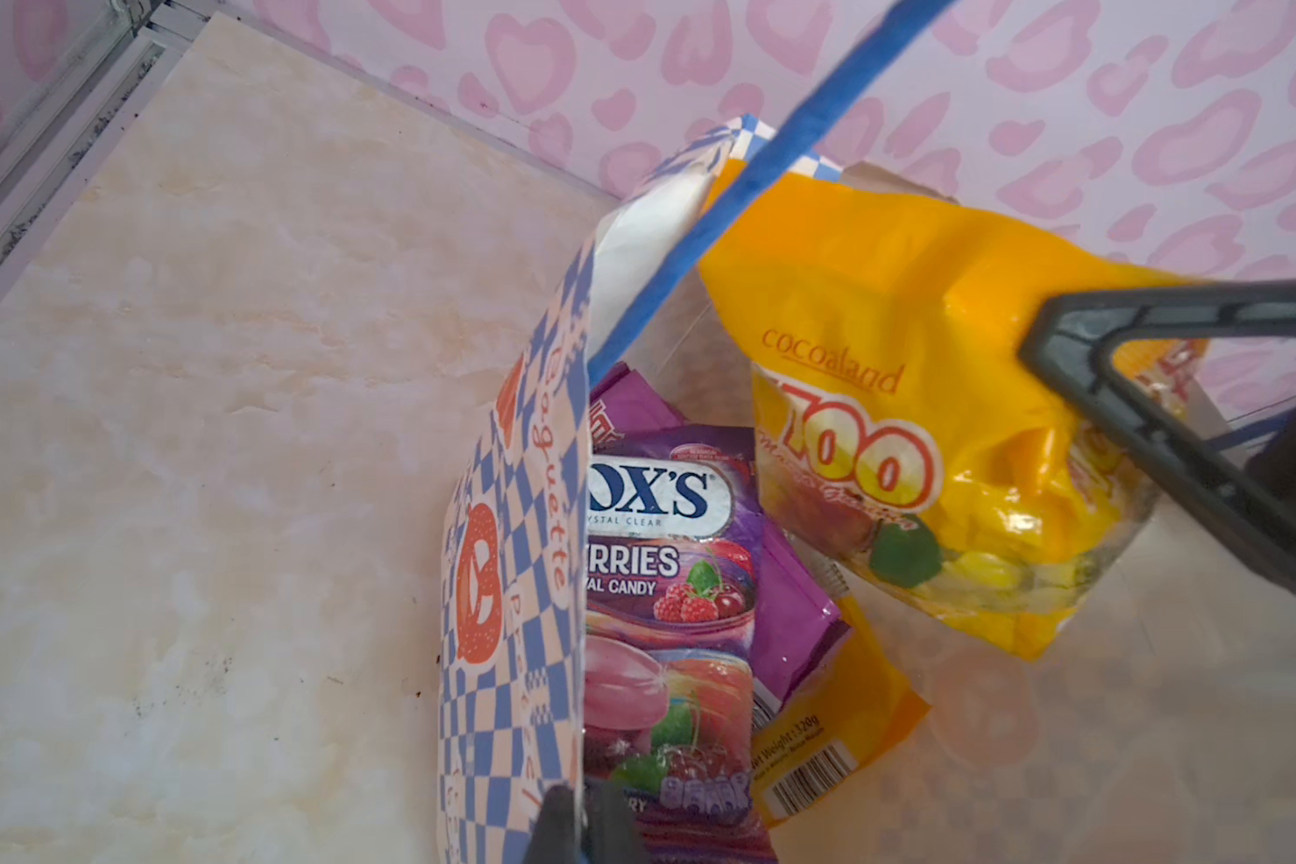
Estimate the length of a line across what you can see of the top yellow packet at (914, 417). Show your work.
Physical size ≈ 10.5 cm
Edges: (859, 575), (986, 213)
Apparent size = √((986 - 859)² + (575 - 213)²) = 384 px
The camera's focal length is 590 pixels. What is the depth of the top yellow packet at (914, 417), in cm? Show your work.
Distance from the camera = focal length × physical size / apparent size = 590 × 10.5 / 384 = 16.1 cm
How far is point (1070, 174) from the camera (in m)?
0.50
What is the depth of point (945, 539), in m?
0.16
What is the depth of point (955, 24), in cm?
42.9
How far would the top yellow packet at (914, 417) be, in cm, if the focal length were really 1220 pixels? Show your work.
Distance from the camera = focal length × physical size / apparent size = 1220 × 10.5 / 384 = 33.4 cm
